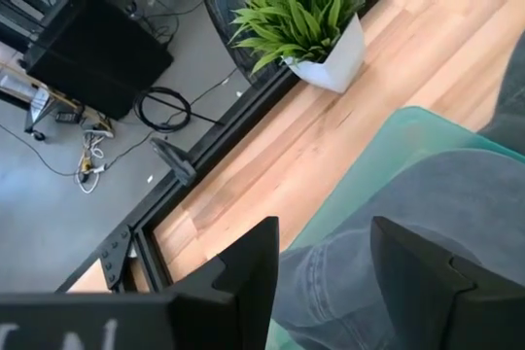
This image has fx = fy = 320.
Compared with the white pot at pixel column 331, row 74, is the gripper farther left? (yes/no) Yes.
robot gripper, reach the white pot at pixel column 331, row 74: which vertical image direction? up
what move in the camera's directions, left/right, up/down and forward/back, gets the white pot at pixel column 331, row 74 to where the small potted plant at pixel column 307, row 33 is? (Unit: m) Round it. 0.03 left, 0.03 up, 0.04 back
